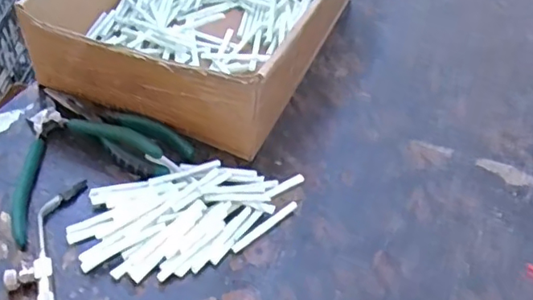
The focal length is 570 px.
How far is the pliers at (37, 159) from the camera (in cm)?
47.4
